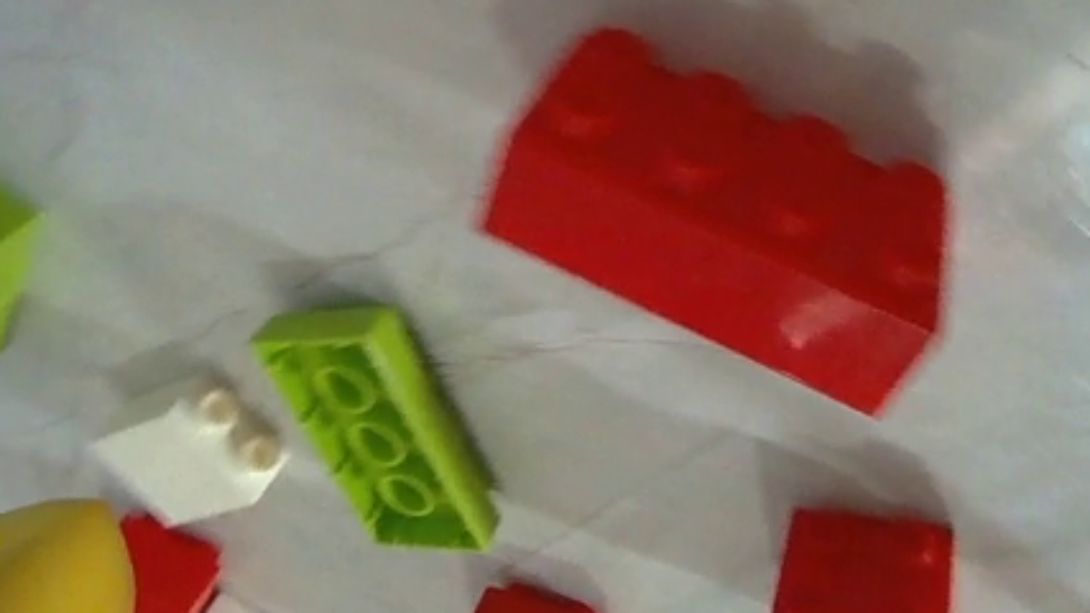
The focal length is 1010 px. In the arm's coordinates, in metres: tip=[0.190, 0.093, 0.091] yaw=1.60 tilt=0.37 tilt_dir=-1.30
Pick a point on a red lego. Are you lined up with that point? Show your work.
Red lego: pixel (721, 218)
Where the gripper would land: (751, 251)
Gap right in the image: about -0.005 m
Gap up in the image: about 0.003 m
Image right, in the arm's axes = (cos(yaw), sin(yaw)) = (cos(1.60), sin(1.60)) = (-0.029, 1.000)
Image up, in the arm's axes = (-sin(yaw), cos(yaw)) = (-1.000, -0.029)
Move = gap right * image right + gap up * image up = -0.005 * (-0.029, 1.000) + 0.003 * (-1.000, -0.029) = (-0.003, -0.005) m
Target = tip + move = (0.190, 0.093) + (-0.003, -0.005) = (0.187, 0.088) m
Length of the move = sqrt((-0.003)^2 + (-0.005)^2) = 0.006 m
Lined up (within 0.02 m)? 0.006 < 0.02, so yes
